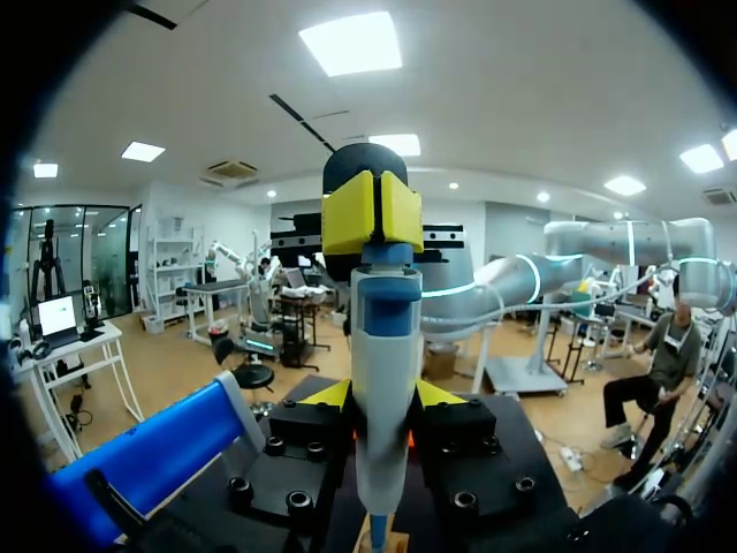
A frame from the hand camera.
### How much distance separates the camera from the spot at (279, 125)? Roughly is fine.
Roughly 82 inches.

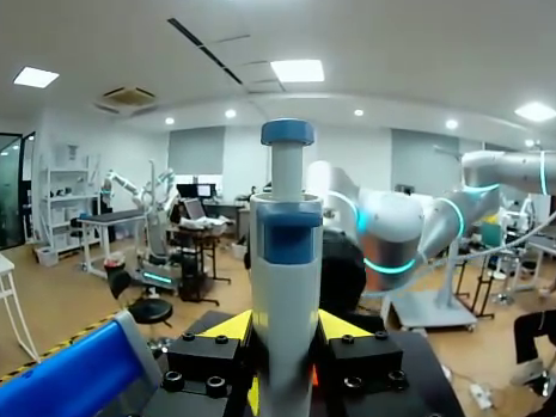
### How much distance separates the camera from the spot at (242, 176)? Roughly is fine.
Roughly 220 inches.

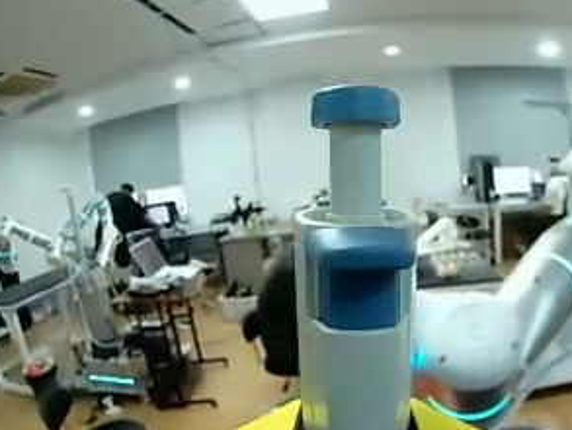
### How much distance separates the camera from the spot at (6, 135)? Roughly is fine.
Roughly 174 inches.

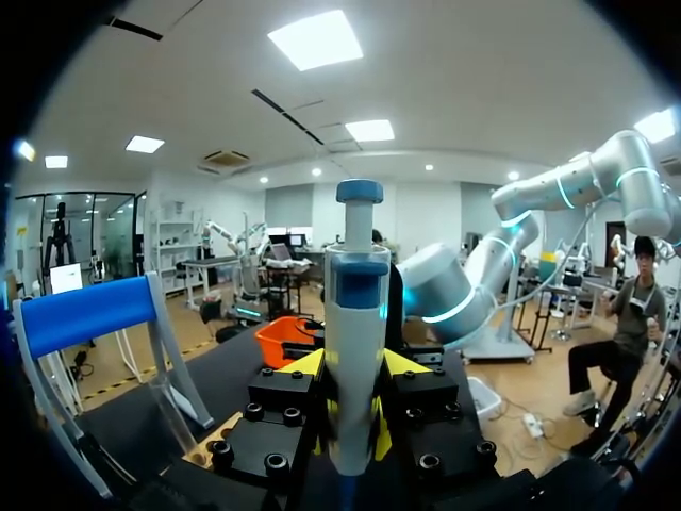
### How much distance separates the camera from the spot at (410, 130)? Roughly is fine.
Roughly 106 inches.

